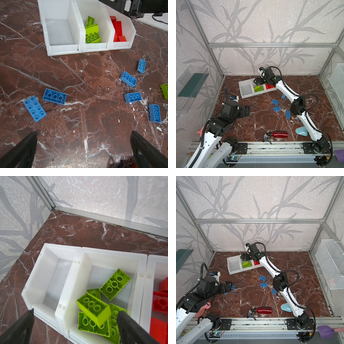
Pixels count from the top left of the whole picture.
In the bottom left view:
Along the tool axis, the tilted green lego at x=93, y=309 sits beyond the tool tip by 2 in.
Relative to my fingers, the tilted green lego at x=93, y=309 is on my right.
